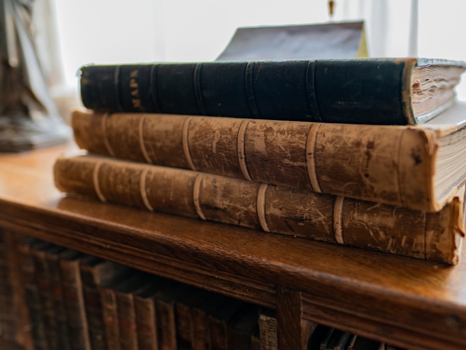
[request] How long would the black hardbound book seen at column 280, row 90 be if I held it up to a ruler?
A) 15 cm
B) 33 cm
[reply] B
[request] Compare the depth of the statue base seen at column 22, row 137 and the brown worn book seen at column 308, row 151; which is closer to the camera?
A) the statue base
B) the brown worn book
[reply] B
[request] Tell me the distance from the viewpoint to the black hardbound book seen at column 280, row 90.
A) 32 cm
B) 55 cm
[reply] B
